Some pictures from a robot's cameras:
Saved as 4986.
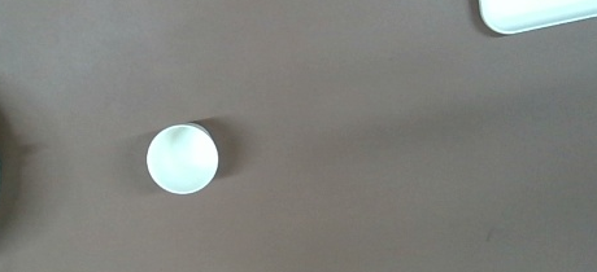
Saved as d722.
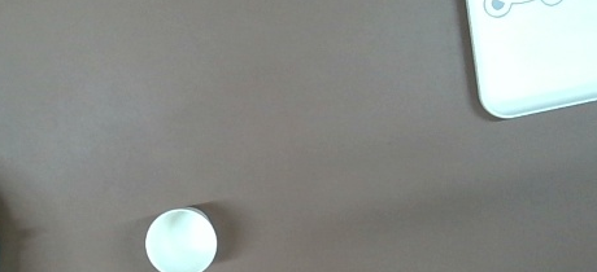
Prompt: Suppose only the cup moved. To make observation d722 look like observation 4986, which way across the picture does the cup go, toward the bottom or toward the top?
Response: toward the top

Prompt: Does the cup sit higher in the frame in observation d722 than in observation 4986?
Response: no

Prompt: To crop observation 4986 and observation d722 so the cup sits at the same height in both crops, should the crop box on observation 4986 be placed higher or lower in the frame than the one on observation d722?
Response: higher

